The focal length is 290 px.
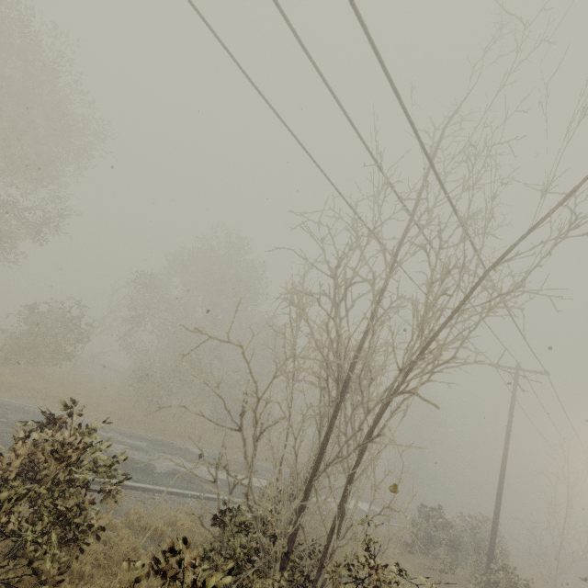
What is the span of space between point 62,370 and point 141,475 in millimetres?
19378

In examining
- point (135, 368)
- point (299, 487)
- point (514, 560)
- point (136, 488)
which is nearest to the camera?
point (299, 487)

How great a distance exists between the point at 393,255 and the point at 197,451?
58.2 ft

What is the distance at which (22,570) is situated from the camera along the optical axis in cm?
592

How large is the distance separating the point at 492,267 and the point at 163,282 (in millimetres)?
31235

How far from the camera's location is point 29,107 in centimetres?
1580

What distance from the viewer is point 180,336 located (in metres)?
23.7

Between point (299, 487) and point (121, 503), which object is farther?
point (121, 503)

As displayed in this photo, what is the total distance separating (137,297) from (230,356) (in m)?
11.0

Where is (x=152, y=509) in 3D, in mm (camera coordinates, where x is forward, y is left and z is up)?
(10172, 4879, -7454)

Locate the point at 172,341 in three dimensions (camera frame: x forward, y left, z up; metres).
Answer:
(24.53, 10.16, -3.95)

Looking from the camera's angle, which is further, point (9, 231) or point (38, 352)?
point (38, 352)

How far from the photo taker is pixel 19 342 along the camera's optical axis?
20031 millimetres

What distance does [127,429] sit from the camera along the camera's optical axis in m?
17.9

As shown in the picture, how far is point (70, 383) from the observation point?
22.3 metres

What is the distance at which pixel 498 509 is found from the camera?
15008mm

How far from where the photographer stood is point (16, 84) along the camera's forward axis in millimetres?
15031

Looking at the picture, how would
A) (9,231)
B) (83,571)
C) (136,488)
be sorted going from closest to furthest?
(83,571), (136,488), (9,231)

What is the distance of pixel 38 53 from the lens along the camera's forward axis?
47.9 feet

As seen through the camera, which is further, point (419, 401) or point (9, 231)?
point (419, 401)

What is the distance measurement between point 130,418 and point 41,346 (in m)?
8.13
